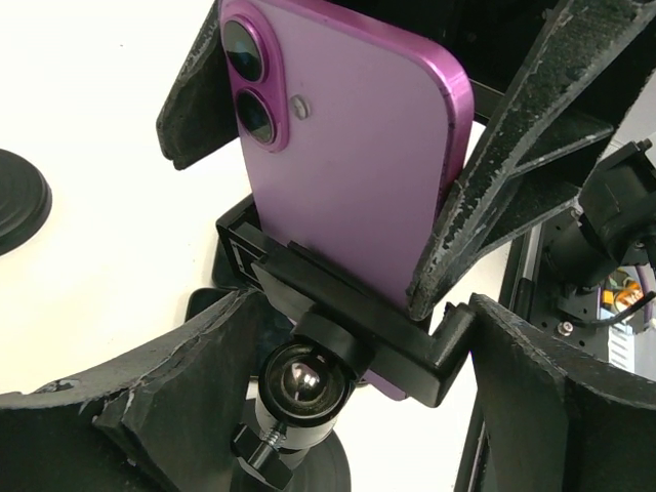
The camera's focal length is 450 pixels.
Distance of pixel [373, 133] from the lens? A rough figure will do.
Roughly 10 cm.

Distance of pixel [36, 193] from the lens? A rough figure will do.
Roughly 38 cm.

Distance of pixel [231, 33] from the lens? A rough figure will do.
Roughly 11 cm.

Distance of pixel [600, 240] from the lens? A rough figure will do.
Roughly 37 cm.

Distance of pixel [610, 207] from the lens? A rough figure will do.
Roughly 35 cm.

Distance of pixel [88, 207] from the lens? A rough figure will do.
Roughly 39 cm.

